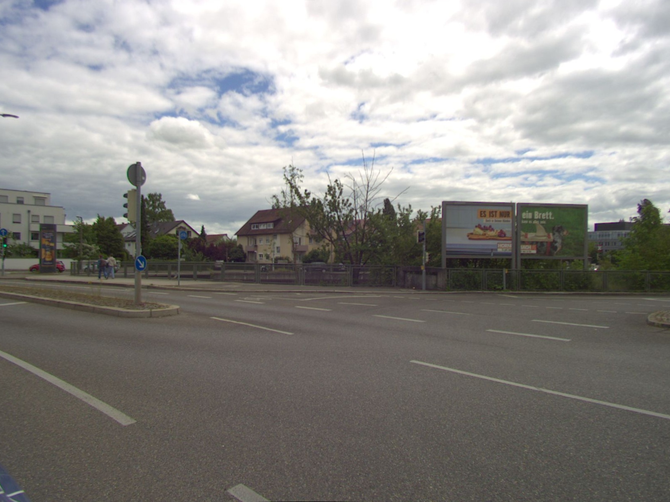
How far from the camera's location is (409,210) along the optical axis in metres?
22.5

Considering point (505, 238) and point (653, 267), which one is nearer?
point (505, 238)

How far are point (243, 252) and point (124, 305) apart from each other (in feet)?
220

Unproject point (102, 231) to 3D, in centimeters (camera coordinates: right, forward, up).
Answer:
(-3775, 6593, 307)

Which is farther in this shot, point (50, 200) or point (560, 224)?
point (50, 200)

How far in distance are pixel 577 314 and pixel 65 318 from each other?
45.6 feet

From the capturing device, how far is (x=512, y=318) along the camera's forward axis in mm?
11207

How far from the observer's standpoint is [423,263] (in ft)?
68.4

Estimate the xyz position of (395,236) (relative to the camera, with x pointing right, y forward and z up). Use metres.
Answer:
(3.19, 22.26, 0.73)

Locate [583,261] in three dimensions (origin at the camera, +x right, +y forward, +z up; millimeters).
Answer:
(14693, 25680, -613)

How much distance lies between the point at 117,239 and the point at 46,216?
1298cm

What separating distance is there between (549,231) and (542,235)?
417 millimetres

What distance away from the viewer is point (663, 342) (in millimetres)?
7911

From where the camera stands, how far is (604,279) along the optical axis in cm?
2408

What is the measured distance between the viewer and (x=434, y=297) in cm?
1884

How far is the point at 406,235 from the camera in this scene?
22.1 m

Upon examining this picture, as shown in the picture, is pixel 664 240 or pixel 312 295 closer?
pixel 312 295

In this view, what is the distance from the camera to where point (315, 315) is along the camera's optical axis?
1106 cm

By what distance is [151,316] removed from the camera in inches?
390

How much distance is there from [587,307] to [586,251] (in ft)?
29.4

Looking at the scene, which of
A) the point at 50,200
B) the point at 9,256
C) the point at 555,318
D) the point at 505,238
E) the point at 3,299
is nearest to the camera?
the point at 555,318

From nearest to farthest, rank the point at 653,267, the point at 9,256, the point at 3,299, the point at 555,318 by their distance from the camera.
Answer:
the point at 555,318
the point at 3,299
the point at 653,267
the point at 9,256

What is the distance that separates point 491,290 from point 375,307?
32.9 ft
